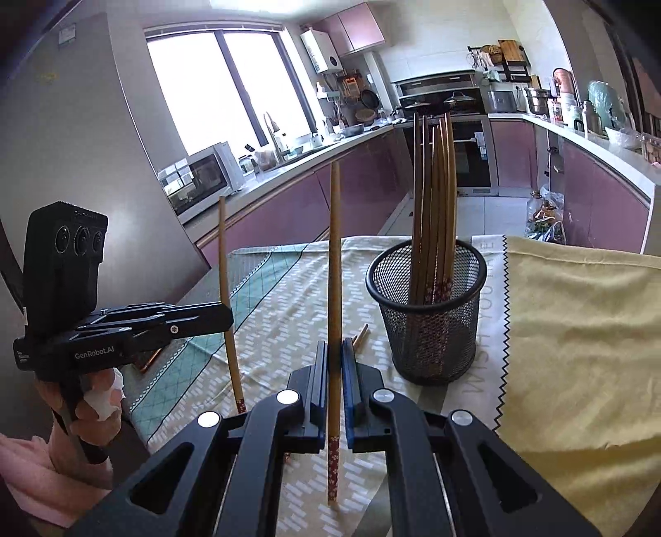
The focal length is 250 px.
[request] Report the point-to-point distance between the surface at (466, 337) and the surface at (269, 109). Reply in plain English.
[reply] About 7.6 ft, straight-line.
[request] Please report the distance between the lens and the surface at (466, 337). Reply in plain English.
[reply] 0.6 ft, roughly.
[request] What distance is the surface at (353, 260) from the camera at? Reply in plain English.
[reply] Maybe 1.3 ft.
